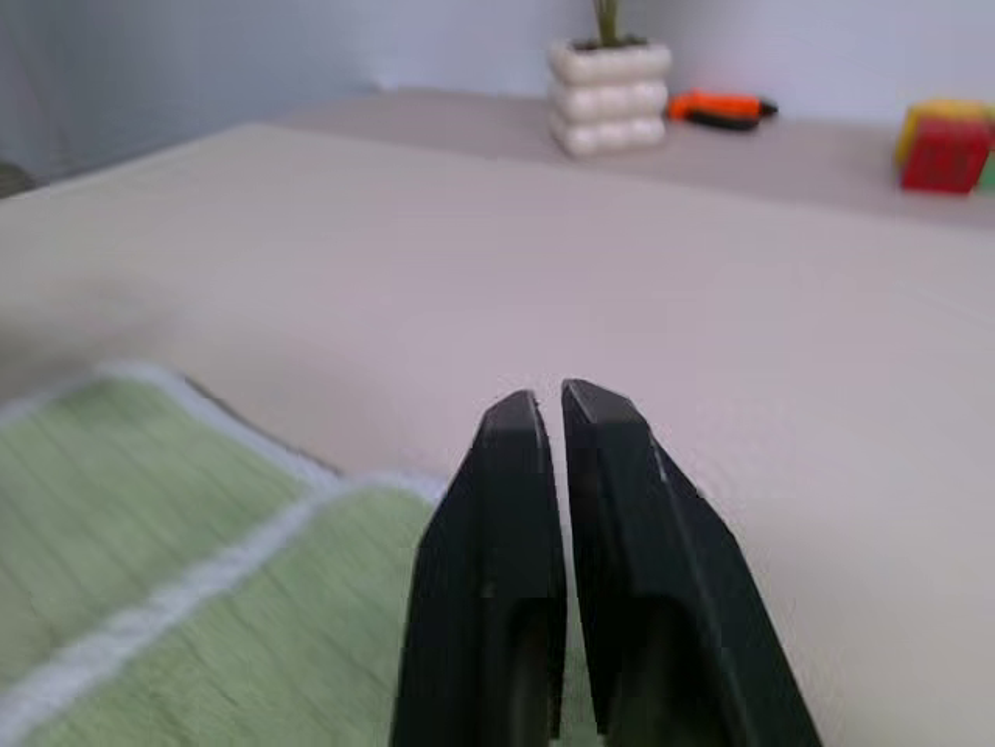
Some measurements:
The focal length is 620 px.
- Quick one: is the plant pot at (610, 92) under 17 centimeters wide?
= Yep.
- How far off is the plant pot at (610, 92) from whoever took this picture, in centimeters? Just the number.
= 48.3
